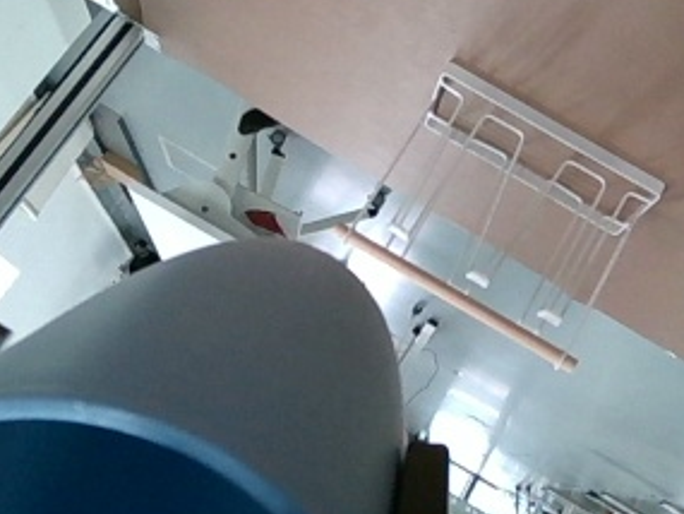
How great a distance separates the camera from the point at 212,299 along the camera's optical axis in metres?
0.15

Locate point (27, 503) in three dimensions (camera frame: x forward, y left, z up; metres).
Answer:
(0.181, 0.056, -0.044)

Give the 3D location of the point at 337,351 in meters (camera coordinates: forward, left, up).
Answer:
(0.157, 0.000, -0.015)

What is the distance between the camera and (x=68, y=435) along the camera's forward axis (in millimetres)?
190

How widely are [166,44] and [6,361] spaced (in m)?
1.16

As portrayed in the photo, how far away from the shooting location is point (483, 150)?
0.93 meters

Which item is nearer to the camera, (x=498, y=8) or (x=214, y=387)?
(x=214, y=387)

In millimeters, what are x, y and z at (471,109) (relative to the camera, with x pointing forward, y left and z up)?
(875, -124, 141)

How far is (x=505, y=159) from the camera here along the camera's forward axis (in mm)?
915

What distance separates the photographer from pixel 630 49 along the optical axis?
66.2cm

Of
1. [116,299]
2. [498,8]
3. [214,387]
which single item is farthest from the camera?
[498,8]

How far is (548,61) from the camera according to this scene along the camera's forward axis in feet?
2.43

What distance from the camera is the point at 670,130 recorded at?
0.73m

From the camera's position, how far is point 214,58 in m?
1.18

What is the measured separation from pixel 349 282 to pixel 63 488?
0.215ft

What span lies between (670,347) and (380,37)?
60.8 cm

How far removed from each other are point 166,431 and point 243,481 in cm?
1.1

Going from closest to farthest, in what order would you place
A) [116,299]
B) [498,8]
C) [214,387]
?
[214,387], [116,299], [498,8]

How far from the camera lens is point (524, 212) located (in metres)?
1.00

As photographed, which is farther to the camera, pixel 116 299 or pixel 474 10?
pixel 474 10
